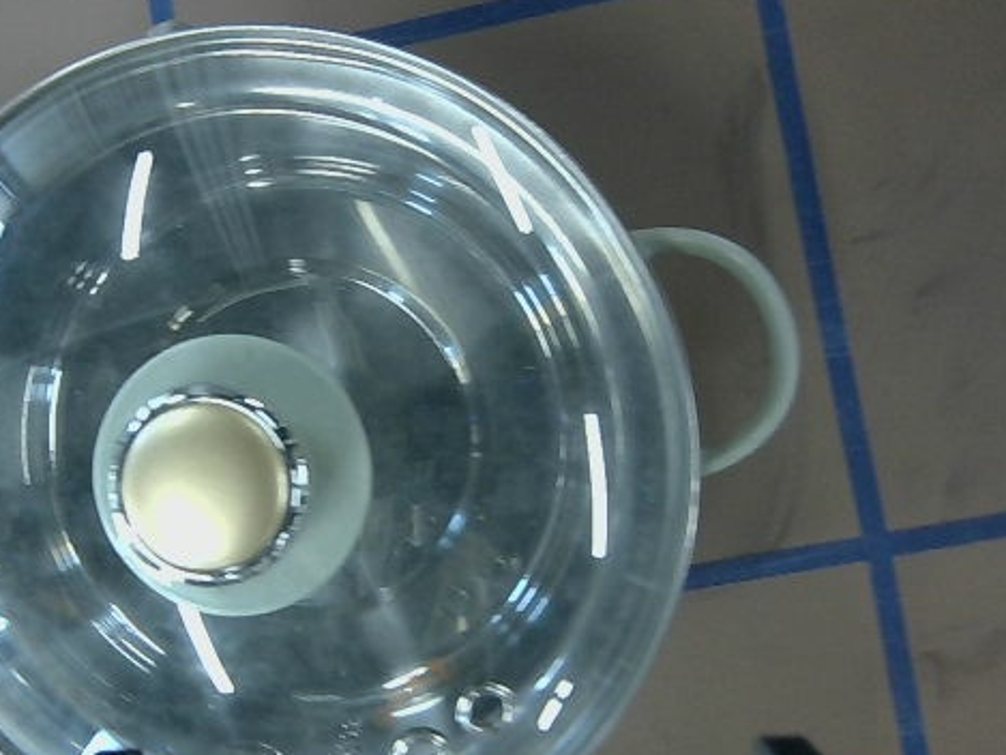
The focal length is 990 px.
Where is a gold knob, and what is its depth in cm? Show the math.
Location: (206, 477)
Endpoints: (204, 400), (204, 571)
Size in the image = 571 - 400 = 171 px
True size: about 4.1 cm
Distance from the camera = focal length * true size / size in the image = 990 * 4.1 / 171 = 23.7 cm
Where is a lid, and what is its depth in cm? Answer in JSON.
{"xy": [269, 427], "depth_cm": 24.0}
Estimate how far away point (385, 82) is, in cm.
27.6
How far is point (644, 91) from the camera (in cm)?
39.7
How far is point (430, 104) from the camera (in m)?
0.275
